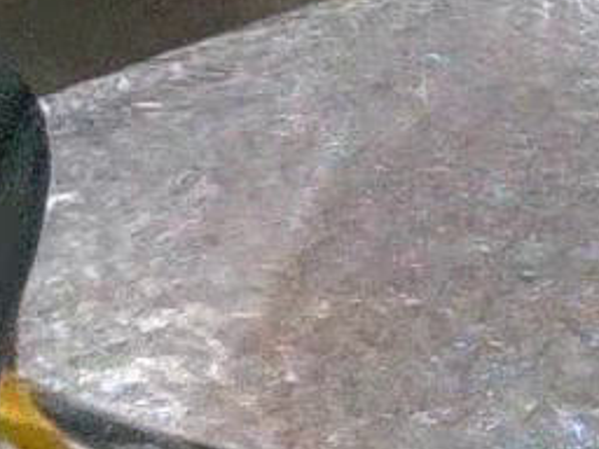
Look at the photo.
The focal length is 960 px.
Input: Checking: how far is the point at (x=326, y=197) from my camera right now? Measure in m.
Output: 0.180
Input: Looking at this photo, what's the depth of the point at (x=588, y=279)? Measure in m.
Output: 0.174
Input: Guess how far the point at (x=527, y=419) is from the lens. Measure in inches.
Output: 6.2
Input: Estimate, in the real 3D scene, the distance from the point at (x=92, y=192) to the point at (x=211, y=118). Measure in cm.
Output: 3.0
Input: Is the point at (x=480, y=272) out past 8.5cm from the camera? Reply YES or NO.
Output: YES.
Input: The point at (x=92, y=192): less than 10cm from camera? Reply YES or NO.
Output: NO.
